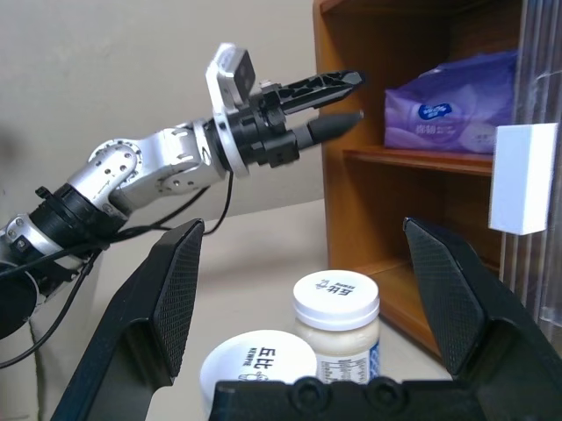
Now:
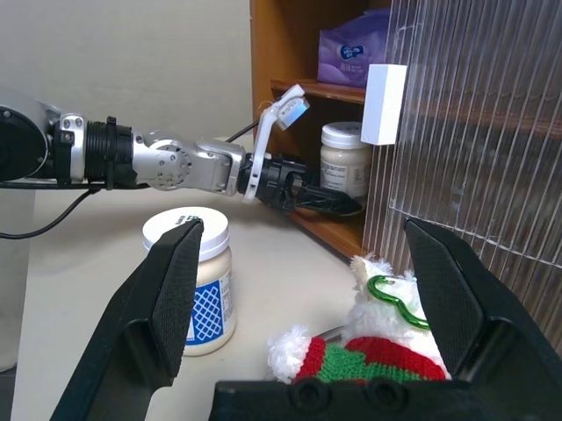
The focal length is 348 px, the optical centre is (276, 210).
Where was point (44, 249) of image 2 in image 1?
hidden
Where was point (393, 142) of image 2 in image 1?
[543, 228]
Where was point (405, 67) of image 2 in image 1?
[553, 125]
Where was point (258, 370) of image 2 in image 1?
out of view
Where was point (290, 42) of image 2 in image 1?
[358, 107]
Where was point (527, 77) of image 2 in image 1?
out of view
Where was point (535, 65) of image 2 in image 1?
out of view
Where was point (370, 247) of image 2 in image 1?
hidden
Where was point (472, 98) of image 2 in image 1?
out of view
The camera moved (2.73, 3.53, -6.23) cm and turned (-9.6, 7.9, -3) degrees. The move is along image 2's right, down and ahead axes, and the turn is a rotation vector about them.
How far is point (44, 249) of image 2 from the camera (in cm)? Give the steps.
Match in image 1: hidden, so can't triangulate
Depth ≈ 37.3 cm
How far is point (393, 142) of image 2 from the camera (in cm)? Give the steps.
Match in image 1: (543, 228)
Lens distortion: small
With the camera's turn undone = (543, 228) rotated by (9.6, -7.9, 3) degrees = (474, 182)
Shift in x = 474 − 393 = 81 px
Pixels from centre = 474 − 276 = 198 px
Depth = (focal length × move right − pixels from centre × move ahead) ÷ shift = (348 × 2.73 − 198 × (-6.23)) ÷ 81 = (950.04 − (-1233.54)) ÷ 81 = 2183.58 ÷ 81 = 27.0 cm
